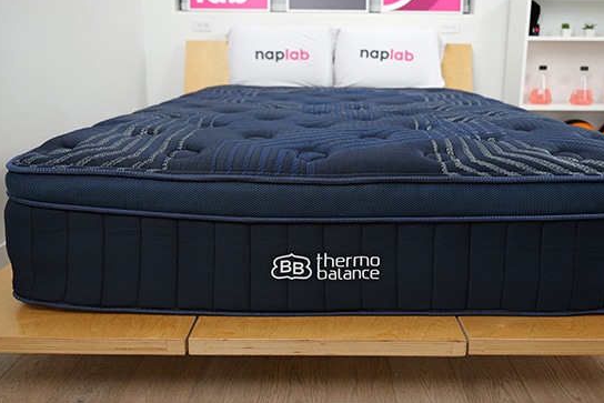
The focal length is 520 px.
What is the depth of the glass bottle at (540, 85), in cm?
304.9
